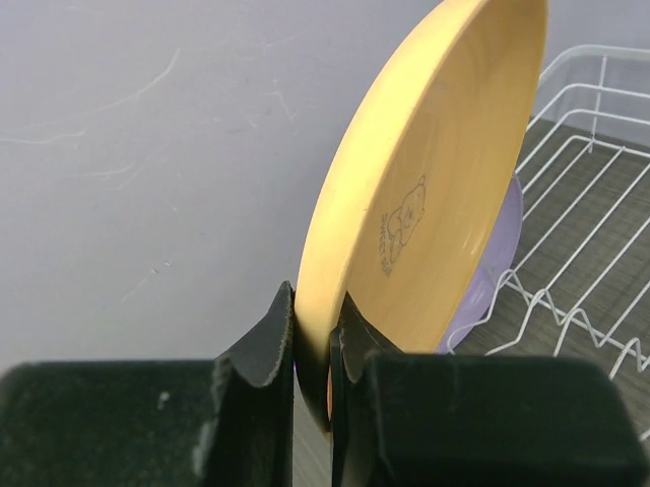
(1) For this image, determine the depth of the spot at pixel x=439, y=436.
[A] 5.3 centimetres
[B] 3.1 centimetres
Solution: [B] 3.1 centimetres
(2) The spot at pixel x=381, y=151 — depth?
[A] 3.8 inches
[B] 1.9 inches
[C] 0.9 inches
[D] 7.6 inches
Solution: [A] 3.8 inches
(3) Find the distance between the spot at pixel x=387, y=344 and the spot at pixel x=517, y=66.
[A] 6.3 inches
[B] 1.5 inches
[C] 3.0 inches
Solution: [A] 6.3 inches
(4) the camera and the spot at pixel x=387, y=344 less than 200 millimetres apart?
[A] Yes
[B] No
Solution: [A] Yes
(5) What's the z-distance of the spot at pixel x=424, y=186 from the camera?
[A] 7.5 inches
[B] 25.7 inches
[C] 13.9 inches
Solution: [A] 7.5 inches
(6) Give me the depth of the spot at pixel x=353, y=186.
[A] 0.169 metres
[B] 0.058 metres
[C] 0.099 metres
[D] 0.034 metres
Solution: [C] 0.099 metres
